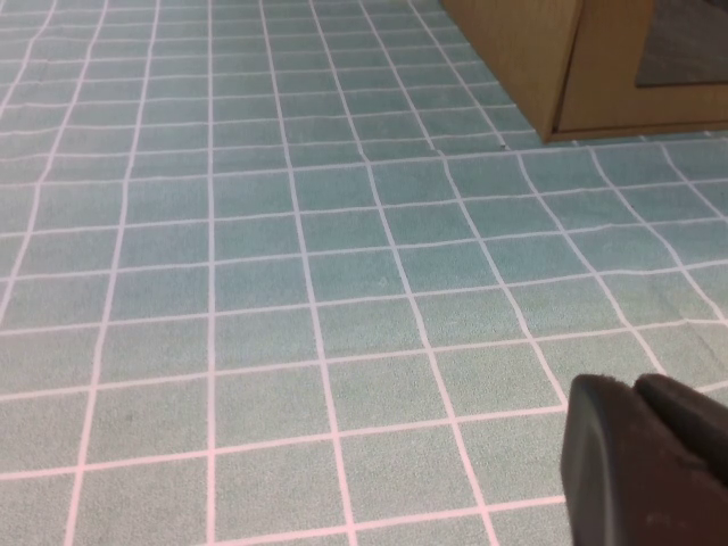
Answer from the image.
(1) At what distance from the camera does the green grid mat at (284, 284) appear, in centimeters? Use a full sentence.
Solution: Relative to the camera, the green grid mat at (284, 284) sits at a depth of 34.2 centimeters.
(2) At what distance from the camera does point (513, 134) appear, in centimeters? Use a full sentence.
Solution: Relative to the camera, point (513, 134) sits at a depth of 46.6 centimeters.
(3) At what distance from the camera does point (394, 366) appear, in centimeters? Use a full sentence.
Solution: Relative to the camera, point (394, 366) sits at a depth of 30.2 centimeters.
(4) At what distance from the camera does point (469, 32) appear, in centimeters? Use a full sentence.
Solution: Relative to the camera, point (469, 32) sits at a depth of 58.6 centimeters.
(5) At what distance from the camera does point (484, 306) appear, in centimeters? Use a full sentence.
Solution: Relative to the camera, point (484, 306) sits at a depth of 33.4 centimeters.
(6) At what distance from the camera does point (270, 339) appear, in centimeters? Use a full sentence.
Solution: Relative to the camera, point (270, 339) sits at a depth of 31.3 centimeters.
